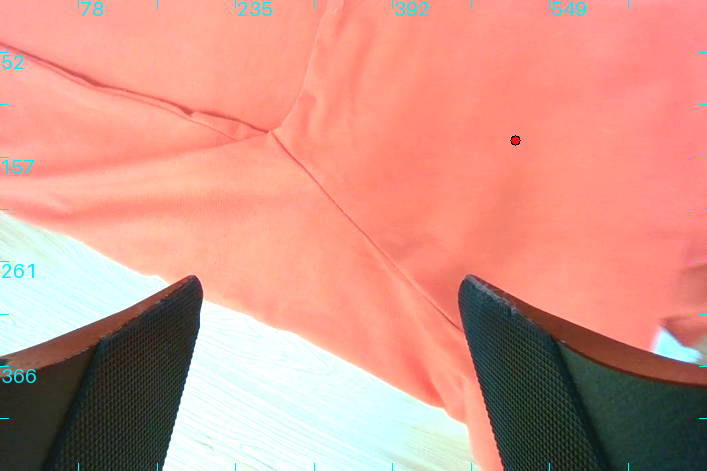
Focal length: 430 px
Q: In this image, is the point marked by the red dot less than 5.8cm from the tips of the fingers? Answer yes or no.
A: No
